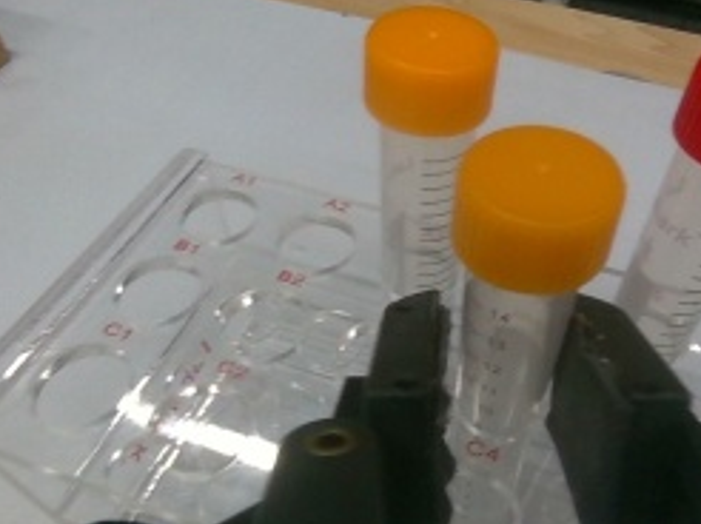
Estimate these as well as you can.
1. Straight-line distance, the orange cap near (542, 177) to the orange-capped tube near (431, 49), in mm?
39
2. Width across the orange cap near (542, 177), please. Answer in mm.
16
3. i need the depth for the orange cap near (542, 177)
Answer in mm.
63
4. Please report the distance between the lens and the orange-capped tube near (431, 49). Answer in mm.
90
